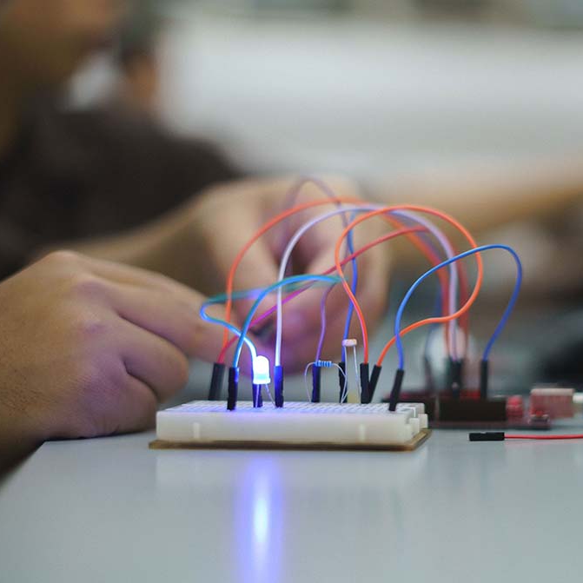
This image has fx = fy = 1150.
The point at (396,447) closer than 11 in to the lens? No.
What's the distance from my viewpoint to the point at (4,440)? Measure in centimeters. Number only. 36.1
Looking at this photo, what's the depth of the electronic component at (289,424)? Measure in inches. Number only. 13.9
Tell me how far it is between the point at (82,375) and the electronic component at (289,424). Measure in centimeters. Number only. 6.9
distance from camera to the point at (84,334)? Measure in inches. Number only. 14.5
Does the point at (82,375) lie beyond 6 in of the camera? Yes.
